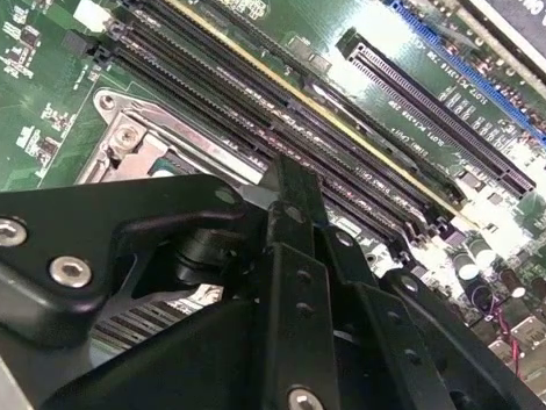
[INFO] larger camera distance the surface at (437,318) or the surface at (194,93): surface at (194,93)
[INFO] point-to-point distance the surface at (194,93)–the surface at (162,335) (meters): 0.110
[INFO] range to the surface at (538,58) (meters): 0.093
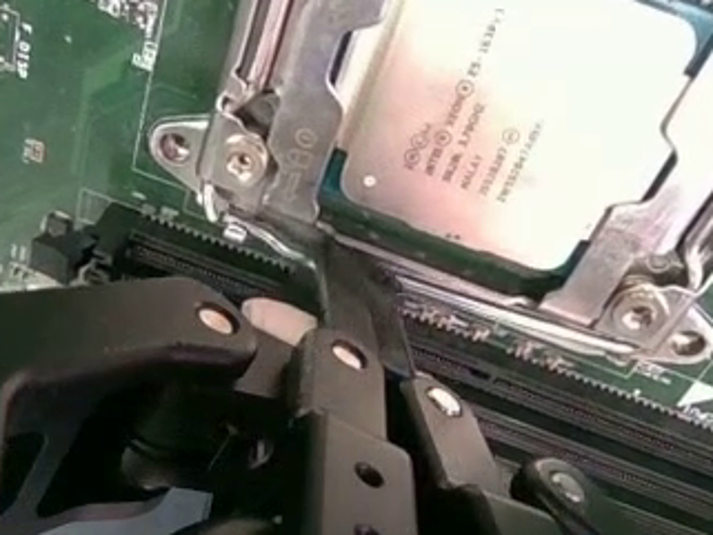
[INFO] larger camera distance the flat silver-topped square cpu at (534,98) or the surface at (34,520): flat silver-topped square cpu at (534,98)
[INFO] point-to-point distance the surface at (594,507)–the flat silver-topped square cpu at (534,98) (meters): 0.058
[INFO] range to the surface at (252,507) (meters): 0.102
